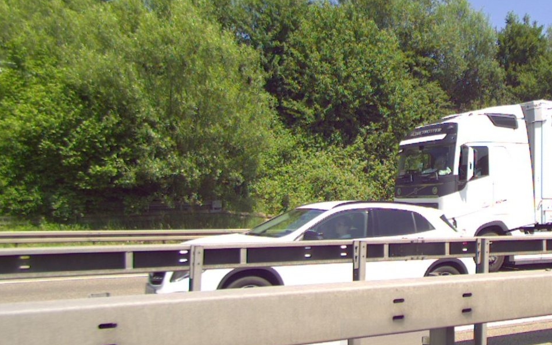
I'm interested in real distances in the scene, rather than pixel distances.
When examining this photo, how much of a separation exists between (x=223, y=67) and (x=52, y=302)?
14830mm

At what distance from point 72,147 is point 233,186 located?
750 centimetres

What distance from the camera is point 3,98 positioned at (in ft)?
73.3

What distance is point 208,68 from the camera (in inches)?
841

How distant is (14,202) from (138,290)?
13.0m

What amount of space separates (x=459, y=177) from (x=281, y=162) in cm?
1493

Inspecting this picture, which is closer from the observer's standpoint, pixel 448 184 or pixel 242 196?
pixel 448 184

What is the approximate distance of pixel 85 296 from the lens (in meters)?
9.50

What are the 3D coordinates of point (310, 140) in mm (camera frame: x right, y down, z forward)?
(1842, -1573, 29334)

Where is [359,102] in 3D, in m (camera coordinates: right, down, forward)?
(4.45, -3.59, 30.22)

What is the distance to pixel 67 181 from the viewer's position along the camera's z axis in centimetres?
2148

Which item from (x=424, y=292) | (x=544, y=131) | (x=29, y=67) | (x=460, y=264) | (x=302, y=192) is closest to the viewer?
(x=424, y=292)

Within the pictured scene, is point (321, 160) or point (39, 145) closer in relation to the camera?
point (39, 145)

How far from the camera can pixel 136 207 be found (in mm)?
22045

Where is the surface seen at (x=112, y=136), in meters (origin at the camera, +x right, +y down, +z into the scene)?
(-5.68, -1.21, 21.71)

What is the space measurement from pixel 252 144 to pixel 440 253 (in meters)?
21.2

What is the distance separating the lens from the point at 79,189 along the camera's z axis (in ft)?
71.0

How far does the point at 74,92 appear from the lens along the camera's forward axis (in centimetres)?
2156

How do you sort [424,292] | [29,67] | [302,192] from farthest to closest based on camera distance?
1. [302,192]
2. [29,67]
3. [424,292]

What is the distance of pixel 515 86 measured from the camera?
37077mm

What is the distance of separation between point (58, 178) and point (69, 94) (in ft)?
9.89

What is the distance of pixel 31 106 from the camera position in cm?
2075

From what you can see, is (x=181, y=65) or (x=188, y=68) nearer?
(x=188, y=68)
